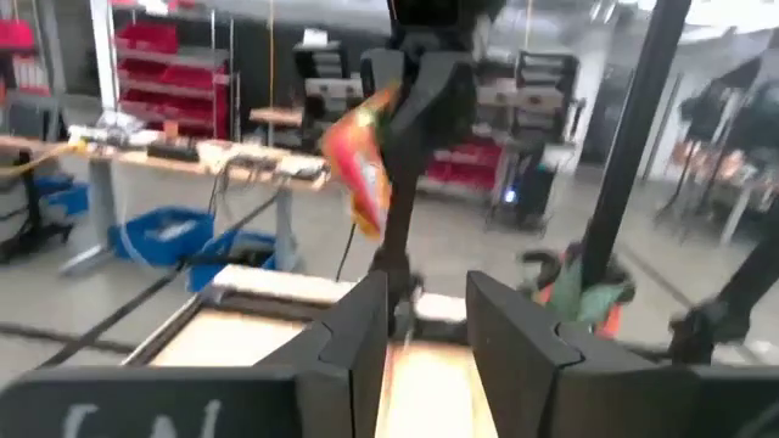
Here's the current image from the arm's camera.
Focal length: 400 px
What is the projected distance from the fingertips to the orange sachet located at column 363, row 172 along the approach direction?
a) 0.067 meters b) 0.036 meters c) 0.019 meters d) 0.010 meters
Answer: a) 0.067 meters
